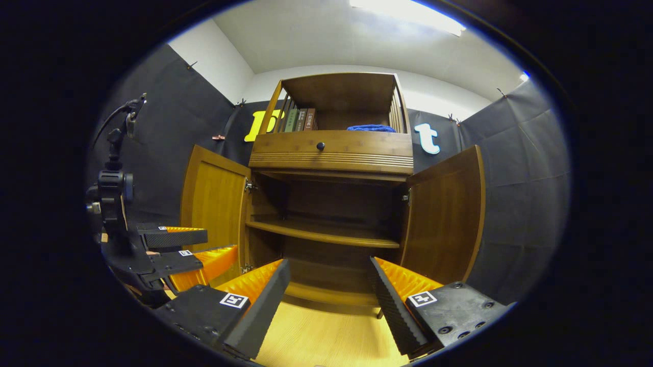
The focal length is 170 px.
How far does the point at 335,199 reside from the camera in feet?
2.585

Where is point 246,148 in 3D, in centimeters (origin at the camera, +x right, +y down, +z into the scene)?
(-56.6, -30.9, 102.0)

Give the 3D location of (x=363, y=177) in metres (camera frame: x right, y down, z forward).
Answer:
(0.106, -0.034, 0.474)

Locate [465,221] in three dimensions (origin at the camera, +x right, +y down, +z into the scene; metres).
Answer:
(0.213, 0.061, 0.181)

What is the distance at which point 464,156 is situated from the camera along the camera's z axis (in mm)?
193

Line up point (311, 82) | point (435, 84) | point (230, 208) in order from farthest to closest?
point (435, 84) → point (311, 82) → point (230, 208)

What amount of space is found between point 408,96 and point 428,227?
1491mm

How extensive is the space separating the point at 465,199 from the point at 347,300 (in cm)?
58.2

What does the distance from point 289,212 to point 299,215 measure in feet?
0.200

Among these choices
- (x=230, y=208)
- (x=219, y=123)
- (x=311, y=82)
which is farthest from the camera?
(x=219, y=123)

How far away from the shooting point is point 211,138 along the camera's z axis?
92.5 cm

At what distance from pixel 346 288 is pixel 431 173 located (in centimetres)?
62.0

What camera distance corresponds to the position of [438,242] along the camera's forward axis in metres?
0.247

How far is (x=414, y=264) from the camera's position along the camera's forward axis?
321 mm

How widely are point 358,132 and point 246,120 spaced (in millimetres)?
1006

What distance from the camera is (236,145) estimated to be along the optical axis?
1028 millimetres

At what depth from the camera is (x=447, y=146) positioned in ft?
3.172

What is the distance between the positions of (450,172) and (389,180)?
22.5 cm

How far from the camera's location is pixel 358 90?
71.5 centimetres

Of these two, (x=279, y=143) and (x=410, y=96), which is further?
(x=410, y=96)

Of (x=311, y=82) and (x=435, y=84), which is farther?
(x=435, y=84)

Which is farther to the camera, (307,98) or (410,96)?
(410,96)

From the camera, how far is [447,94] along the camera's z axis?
121.0cm
